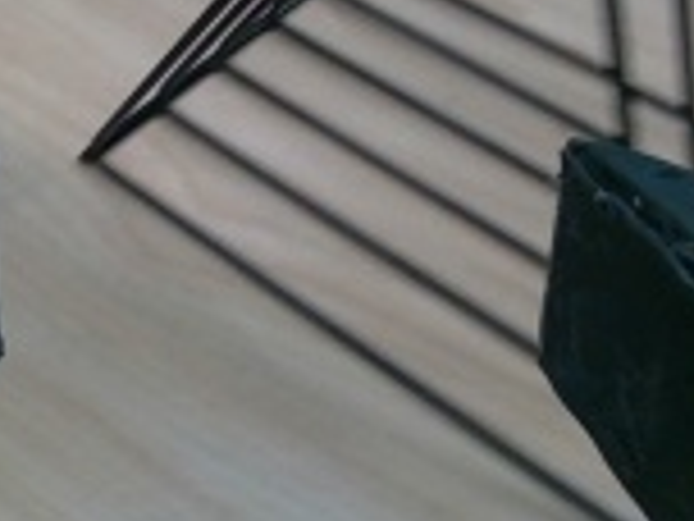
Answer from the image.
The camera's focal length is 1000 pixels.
- For this image, determine the depth of the spot at pixel (111, 171). A rough figure will do.
- 12 in
- For this image, determine the depth of the spot at pixel (239, 180). A rough figure will do.
- 12 in
- how about the spot at pixel (107, 290), is it farther than 17 in from the camera
- no
- Okay, the spot at pixel (664, 20) versus the spot at pixel (531, 505): which one's closer to the camera?
- the spot at pixel (531, 505)
- Give me the depth of the spot at pixel (226, 203). A rough figure will do.
- 12 in
- What depth would a depth sensor at the camera report for the spot at pixel (66, 271)? A rough figure will do.
- 11 in
- Find the distance between the spot at pixel (531, 505) and the spot at pixel (664, 20). A rough figure will do.
- 9 in
